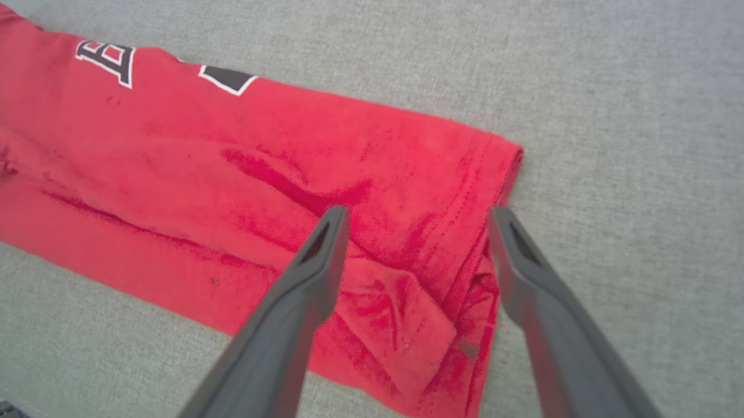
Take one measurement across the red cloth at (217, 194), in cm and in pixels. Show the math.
Actual size ~ 12.4 cm
Edges: (184, 315), (250, 77)
Apparent size = sqrt((250 - 184)**2 + (315 - 77)**2) = 247 px
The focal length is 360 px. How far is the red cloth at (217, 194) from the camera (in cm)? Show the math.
Depth = focal length * actual size / apparent size = 360 * 12.4 / 247 = 18.1 cm
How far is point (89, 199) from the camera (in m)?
0.184
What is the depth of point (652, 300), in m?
0.139
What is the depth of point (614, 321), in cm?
13.9
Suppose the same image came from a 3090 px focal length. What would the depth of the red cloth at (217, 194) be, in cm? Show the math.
Depth = focal length * actual size / apparent size = 3090 * 12.4 / 247 = 155.1 cm
